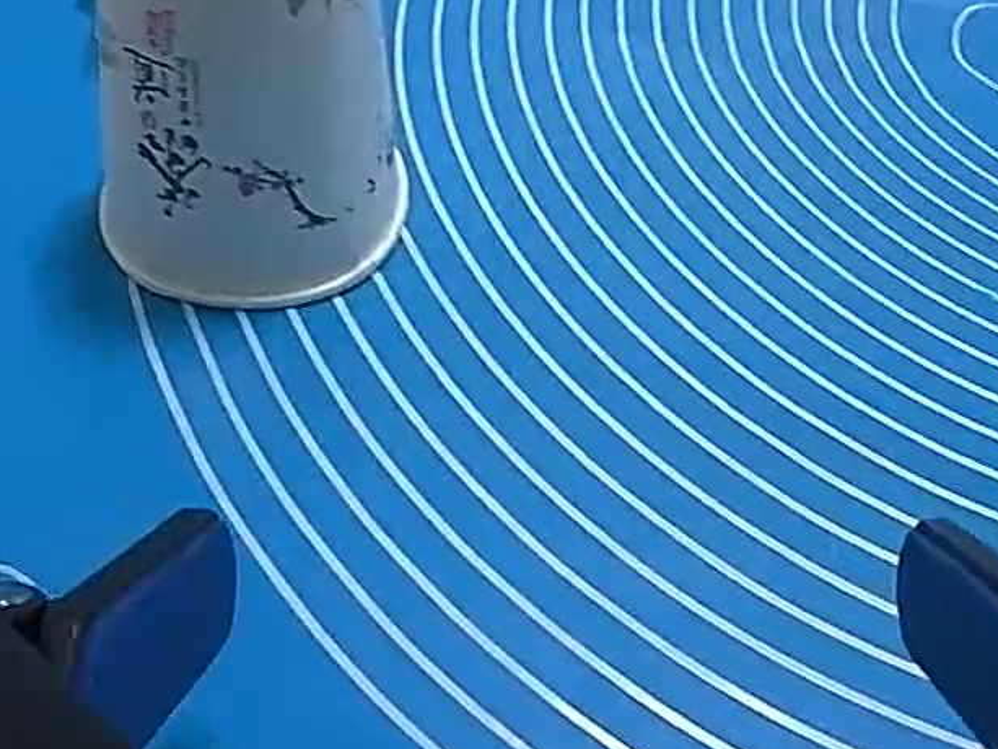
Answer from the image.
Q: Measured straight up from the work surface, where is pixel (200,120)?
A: 42 mm
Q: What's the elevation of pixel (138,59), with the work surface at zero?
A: 51 mm
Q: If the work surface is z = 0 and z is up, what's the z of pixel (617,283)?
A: 0 mm
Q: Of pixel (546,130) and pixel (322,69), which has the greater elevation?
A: pixel (322,69)
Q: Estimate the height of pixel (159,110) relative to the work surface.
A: 42 mm
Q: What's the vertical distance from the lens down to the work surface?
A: 175 mm
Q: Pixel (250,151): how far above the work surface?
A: 36 mm
